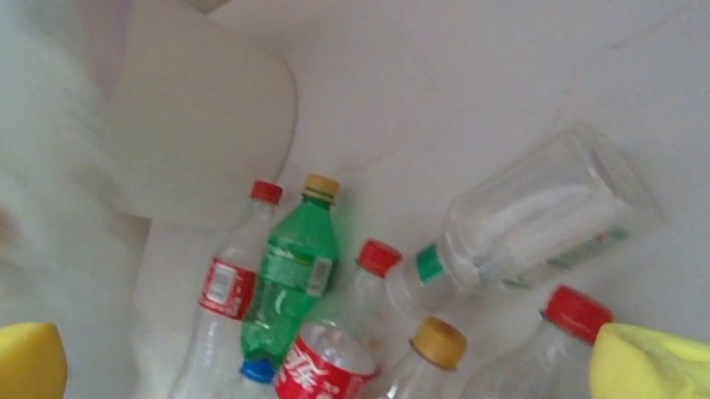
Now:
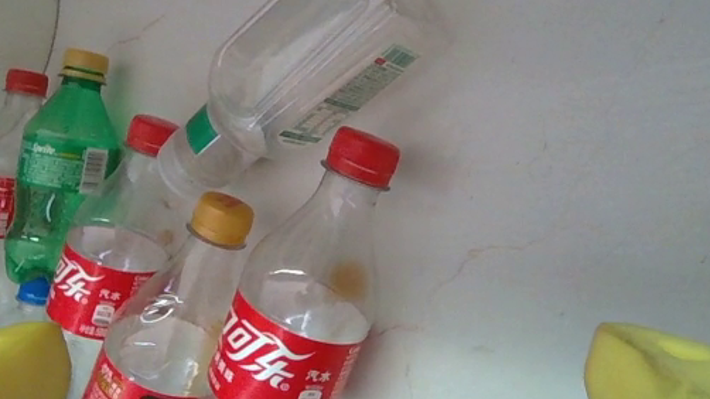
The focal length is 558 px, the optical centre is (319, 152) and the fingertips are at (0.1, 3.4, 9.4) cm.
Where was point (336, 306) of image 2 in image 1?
out of view
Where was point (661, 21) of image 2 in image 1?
out of view
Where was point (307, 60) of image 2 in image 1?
[535, 227]
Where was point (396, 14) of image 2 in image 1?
[619, 202]
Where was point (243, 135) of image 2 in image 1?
[467, 276]
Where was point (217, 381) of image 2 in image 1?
out of view
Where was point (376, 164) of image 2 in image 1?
[590, 323]
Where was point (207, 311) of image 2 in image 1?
out of view
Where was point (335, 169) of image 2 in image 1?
[553, 321]
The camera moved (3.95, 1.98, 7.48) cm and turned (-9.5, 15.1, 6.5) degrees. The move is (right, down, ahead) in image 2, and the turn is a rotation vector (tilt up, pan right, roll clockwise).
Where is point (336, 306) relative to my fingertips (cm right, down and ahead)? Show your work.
Match in image 1: out of view, so can't triangulate
Depth ≈ 23.1 cm
Right of the camera = (x − centre x) × depth / focal length = (336 − 319) × 23.1 / 558 = 0.7 cm
Down from the camera = (y − centre y) × depth / focal length = (306 − 152) × 23.1 / 558 = 6.4 cm
From the fingertips = (right, down, depth) − fingertips = (0.7, 6.4, 23.1) − (0.1, 3.4, 9.4) = (0.6, 3.0, 13.7) cm
Would the fingertips close on that exact spot? no
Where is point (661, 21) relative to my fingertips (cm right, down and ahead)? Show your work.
Match in image 1: out of view, so can't triangulate
Depth ≈ 20.8 cm
Right of the camera ≈ 12.9 cm
Down from the camera ≈ -4.9 cm
From the fingertips = (right, down, depth) − fingertips = (12.9, -4.9, 20.8) − (0.1, 3.4, 9.4) = (12.8, -8.3, 11.4) cm
Would the fingertips close on that exact spot? no
